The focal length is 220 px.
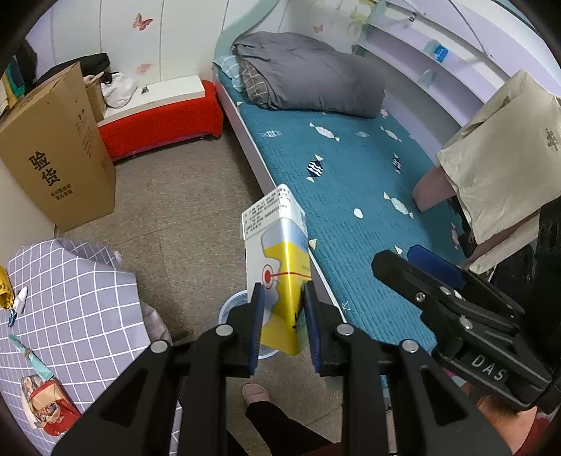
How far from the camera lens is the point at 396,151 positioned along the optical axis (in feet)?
3.55

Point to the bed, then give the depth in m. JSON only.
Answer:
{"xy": [350, 196], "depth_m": 0.803}

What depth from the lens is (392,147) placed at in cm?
108.6

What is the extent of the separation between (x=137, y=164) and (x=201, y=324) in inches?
42.80

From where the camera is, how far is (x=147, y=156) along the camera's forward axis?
3.850 ft

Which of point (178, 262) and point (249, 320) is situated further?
point (178, 262)

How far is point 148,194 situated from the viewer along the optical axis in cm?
106.5

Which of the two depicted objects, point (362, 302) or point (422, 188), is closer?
point (362, 302)

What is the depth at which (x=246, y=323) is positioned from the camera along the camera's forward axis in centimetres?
8.6

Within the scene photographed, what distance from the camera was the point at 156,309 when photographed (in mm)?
824

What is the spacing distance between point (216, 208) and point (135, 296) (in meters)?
0.92

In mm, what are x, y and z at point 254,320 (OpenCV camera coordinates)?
(-13, 37, 88)

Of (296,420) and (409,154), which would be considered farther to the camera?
(409,154)

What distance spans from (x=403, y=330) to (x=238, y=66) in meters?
1.53

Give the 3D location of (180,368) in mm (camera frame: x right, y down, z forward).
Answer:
(-38, 50, 63)

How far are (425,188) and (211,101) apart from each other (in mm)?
1231

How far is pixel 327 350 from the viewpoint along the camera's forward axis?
69 mm

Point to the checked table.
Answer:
[81,301]

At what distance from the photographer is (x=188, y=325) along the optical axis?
834mm
